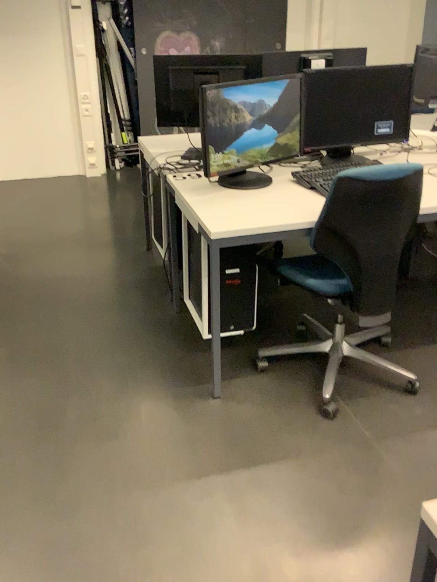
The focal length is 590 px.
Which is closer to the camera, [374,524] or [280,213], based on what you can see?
[374,524]

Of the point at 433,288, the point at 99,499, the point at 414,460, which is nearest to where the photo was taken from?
the point at 99,499

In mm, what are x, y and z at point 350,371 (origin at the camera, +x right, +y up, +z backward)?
(571, -351, -2595)

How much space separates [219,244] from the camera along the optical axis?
2116 millimetres

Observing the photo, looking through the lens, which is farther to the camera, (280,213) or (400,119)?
(400,119)

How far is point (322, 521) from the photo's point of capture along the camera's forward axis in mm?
1868

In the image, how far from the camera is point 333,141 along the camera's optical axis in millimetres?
2768

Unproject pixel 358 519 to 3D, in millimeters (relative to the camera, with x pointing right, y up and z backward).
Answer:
(434, -708, -1879)

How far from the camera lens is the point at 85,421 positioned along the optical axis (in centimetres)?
230

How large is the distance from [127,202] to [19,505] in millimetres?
3022

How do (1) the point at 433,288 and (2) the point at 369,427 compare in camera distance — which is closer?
(2) the point at 369,427

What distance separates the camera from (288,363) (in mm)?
2661

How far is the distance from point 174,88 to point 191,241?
911mm

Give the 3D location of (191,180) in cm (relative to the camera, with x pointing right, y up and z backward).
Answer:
(-12, 51, -269)

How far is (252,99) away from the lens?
98.6 inches

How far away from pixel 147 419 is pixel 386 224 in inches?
45.6

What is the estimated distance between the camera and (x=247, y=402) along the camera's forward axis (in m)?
2.40

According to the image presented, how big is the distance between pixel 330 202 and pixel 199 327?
3.09ft

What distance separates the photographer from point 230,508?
6.30 ft

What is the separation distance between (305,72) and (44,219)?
2423 millimetres

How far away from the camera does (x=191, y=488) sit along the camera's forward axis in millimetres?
1996

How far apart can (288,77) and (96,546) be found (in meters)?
2.07

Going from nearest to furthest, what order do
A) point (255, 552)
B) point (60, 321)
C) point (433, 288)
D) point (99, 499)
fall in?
point (255, 552), point (99, 499), point (60, 321), point (433, 288)
